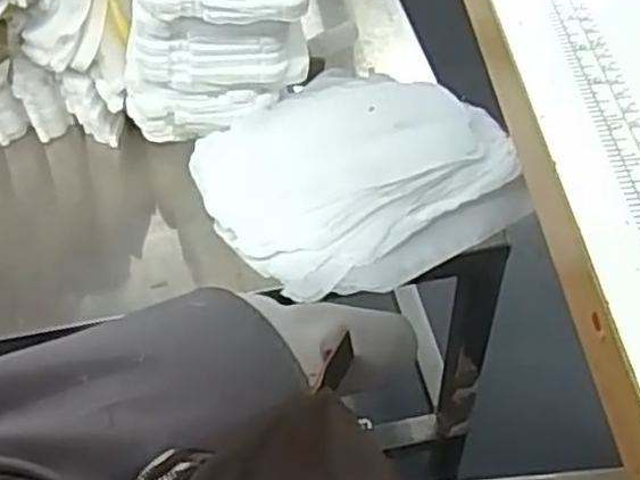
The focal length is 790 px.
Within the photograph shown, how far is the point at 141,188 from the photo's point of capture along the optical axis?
0.739 m

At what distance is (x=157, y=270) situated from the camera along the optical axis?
65.8 cm

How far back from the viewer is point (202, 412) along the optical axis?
0.433 meters

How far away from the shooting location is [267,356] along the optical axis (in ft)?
1.518

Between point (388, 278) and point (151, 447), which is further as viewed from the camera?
point (388, 278)

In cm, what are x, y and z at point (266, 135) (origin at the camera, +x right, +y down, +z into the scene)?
(-4.7, -9.2, 69.8)

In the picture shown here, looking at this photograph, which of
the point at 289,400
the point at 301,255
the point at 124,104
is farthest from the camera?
the point at 124,104

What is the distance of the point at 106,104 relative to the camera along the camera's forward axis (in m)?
0.700

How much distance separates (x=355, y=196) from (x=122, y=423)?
11.57 inches

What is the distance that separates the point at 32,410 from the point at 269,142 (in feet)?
1.097

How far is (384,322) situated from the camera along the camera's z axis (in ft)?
1.897

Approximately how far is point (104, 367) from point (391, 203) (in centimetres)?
28.9

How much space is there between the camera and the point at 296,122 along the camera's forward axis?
27.81 inches

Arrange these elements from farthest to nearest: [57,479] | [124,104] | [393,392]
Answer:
[393,392], [124,104], [57,479]

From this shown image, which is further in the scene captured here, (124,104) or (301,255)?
(124,104)

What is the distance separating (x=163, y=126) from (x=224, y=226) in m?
0.116

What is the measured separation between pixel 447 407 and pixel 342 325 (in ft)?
1.736

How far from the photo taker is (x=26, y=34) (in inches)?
26.15

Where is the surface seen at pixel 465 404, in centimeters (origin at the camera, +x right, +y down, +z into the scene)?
(19.3, 21.7, 104.5)

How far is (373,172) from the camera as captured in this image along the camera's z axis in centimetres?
65.9

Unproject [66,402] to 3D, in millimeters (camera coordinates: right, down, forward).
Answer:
(-138, 88, 432)

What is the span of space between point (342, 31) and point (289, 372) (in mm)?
434
